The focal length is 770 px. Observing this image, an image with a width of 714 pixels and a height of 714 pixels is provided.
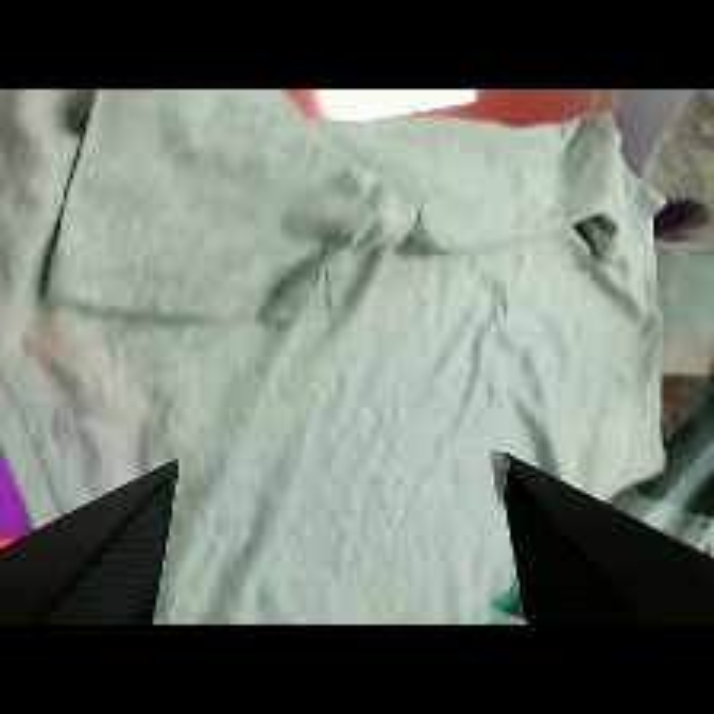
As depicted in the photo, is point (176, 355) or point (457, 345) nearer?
point (176, 355)

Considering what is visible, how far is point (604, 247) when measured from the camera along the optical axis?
65.8cm

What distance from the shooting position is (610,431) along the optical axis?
0.701m

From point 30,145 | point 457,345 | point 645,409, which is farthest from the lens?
point 645,409

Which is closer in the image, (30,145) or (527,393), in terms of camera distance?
(30,145)

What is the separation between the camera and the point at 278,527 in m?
0.402

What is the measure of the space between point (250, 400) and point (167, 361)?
53 millimetres

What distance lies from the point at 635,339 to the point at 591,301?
10.6cm

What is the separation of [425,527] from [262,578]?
14.1cm

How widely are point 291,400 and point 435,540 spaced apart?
171 millimetres

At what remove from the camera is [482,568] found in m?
0.556

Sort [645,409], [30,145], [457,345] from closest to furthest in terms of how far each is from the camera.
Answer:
[30,145], [457,345], [645,409]

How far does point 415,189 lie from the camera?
464 millimetres

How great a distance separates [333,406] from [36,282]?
181mm

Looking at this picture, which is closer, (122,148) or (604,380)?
(122,148)

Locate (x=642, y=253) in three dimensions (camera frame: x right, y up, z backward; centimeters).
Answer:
(29.1, 11.0, -72.1)

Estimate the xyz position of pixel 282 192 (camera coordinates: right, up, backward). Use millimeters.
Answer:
(-26, 89, -383)

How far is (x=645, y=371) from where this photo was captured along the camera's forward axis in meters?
0.749

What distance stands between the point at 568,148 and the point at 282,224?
1.076 feet

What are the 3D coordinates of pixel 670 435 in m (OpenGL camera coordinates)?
(0.364, -0.071, -0.826)

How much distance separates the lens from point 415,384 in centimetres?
48.0

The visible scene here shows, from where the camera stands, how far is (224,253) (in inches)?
14.20

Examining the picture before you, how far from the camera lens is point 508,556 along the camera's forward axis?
0.581 metres
